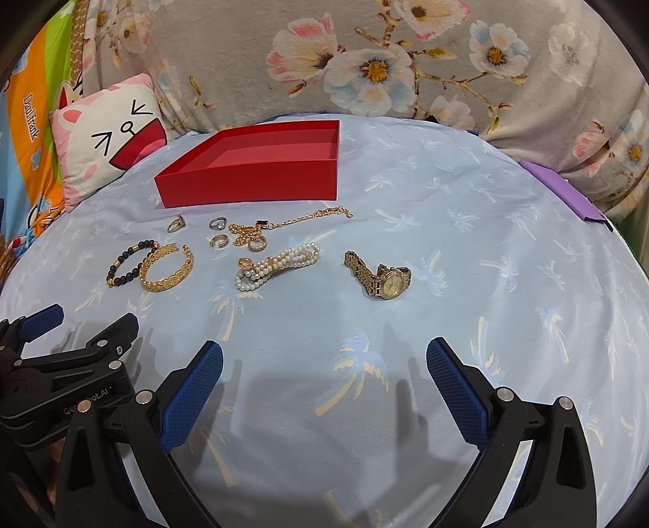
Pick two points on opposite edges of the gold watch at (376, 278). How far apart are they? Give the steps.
Real span ≈ 4.4 cm
Opposite edges: (352, 271), (407, 287)
Apparent span = sqrt((407 - 352)^2 + (287 - 271)^2) = 57 px
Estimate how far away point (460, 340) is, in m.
0.146
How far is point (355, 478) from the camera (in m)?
0.092
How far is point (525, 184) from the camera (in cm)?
36.5
